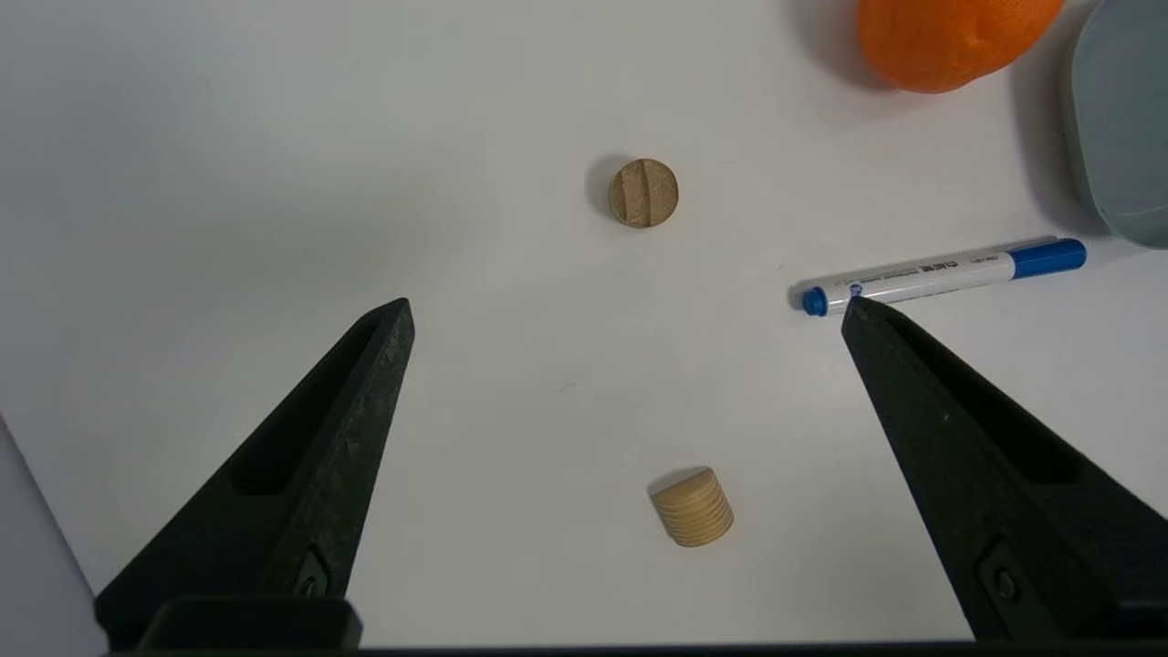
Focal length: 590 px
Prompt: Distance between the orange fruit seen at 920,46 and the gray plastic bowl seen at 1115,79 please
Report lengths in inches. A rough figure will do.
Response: ~5 inches

